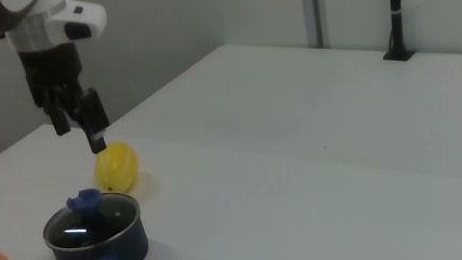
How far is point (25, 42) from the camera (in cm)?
85.7
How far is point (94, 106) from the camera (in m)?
0.919
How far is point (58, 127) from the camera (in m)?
1.015
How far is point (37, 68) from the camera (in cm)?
88.7
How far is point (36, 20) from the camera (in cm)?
84.1
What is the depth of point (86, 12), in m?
0.880
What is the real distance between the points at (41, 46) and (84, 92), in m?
0.082
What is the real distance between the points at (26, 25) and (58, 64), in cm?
6.8
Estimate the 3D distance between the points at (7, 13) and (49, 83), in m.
0.157
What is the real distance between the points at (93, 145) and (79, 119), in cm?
4.6
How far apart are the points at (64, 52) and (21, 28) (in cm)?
6.4
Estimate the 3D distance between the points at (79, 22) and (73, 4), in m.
0.048
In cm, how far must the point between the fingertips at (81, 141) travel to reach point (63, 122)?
4.7
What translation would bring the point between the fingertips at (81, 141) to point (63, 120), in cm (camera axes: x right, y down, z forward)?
-3.3, -3.3, 1.4
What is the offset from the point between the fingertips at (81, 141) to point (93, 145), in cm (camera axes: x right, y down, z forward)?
3.1, 1.0, -4.1
